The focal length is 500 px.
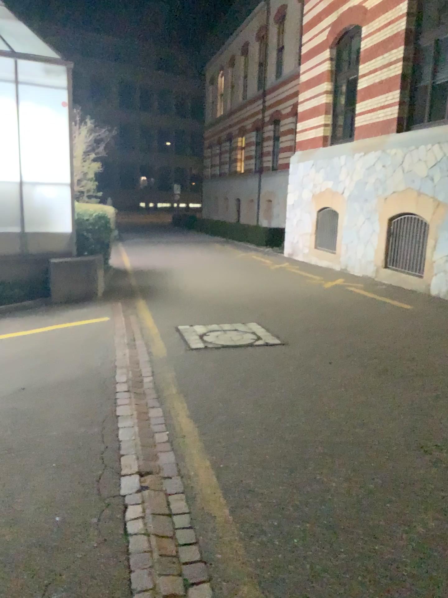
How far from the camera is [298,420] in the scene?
3.55 meters

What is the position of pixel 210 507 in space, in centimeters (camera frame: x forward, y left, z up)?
(253, 7, -109)

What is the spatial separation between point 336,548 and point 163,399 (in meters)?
1.96

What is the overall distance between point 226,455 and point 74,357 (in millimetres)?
2277

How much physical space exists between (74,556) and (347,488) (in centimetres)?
142

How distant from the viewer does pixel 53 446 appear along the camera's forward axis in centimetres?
310

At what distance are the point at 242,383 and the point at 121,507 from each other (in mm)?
1921

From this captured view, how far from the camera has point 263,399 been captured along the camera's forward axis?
392 cm

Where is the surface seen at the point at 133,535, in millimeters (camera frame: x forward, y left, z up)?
(2279, 412, -1108)

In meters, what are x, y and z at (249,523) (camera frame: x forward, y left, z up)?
(2.40, -0.13, -1.11)

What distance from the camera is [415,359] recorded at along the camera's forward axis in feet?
15.9

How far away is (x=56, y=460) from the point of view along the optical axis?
2938 mm

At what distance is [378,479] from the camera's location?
2785mm

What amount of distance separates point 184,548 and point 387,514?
1.02 metres

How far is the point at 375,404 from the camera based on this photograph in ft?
12.6

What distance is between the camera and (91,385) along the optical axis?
13.4 feet

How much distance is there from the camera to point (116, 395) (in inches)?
153
